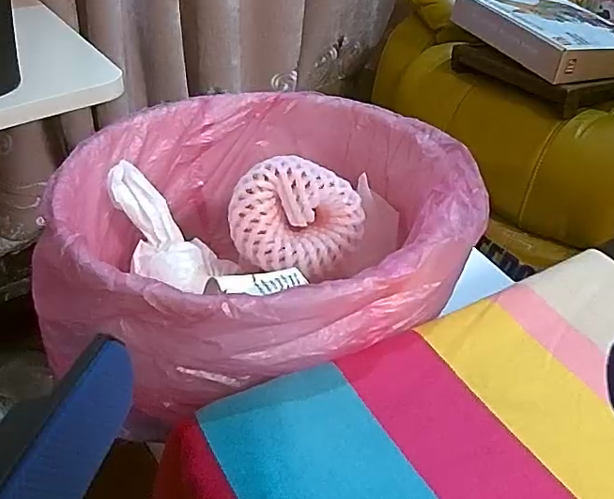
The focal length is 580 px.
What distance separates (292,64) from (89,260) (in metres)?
1.090

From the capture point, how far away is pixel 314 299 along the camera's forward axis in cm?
24.3

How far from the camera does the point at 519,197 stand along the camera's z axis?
3.352 feet

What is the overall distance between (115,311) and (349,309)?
10.4 cm

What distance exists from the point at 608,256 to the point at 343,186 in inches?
6.69

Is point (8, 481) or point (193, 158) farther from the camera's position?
point (193, 158)

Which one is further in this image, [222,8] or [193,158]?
[222,8]

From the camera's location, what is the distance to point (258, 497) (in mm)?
207

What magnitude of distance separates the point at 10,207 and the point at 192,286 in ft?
3.222

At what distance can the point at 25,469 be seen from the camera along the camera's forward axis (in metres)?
0.076

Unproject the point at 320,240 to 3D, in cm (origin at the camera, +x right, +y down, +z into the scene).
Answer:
(0.8, -0.6, 35.1)

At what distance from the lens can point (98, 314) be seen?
253 millimetres

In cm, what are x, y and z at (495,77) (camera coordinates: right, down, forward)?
(36.9, -33.6, 106.1)

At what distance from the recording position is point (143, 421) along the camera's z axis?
280 mm

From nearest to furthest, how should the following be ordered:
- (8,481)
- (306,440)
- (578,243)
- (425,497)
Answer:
(8,481) < (425,497) < (306,440) < (578,243)

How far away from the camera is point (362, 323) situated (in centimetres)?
25.5

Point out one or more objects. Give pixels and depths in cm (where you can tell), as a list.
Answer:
- pink foam fruit net [293,218]
- pink bag [261,310]: 24.0 cm

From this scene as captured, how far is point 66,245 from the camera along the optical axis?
0.263m
